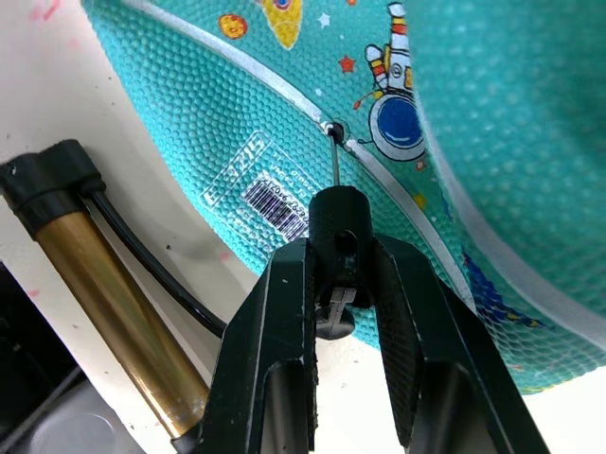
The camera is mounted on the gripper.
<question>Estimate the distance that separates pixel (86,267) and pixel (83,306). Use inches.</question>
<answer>0.9 in</answer>
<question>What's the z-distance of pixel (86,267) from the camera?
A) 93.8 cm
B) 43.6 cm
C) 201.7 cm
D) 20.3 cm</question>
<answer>D</answer>
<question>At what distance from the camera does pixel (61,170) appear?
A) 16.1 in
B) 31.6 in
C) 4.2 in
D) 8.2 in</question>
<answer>D</answer>
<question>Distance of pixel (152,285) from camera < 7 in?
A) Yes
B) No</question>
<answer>B</answer>
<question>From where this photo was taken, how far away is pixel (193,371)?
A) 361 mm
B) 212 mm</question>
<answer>B</answer>
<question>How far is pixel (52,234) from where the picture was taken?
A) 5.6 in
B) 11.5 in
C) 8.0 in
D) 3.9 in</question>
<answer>C</answer>
